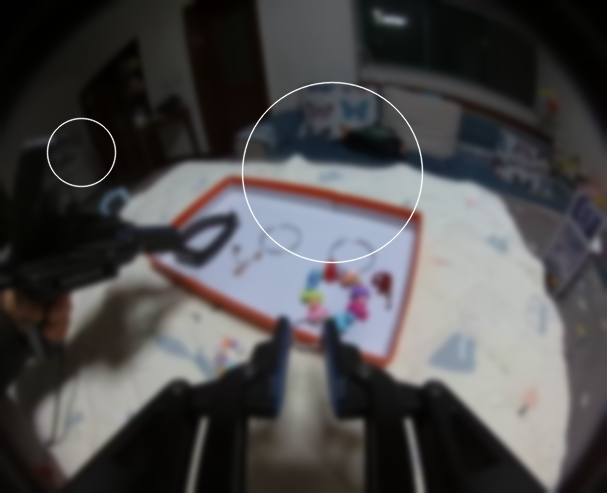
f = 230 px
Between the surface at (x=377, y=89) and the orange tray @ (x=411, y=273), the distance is 174.1 centimeters.
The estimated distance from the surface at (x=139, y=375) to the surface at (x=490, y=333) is 34.0 centimeters.
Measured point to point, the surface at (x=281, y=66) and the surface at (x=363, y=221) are 203.7 centimeters apart.
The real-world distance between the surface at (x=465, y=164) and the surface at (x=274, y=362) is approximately 179.4 centimeters.
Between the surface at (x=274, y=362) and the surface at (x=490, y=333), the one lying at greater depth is the surface at (x=490, y=333).
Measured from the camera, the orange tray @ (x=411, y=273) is 20.4 centimeters away.
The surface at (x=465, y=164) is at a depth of 125.7 centimeters.
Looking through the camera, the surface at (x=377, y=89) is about 130.5 centimeters away.
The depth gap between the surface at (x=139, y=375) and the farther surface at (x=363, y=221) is 12.7 centimeters.
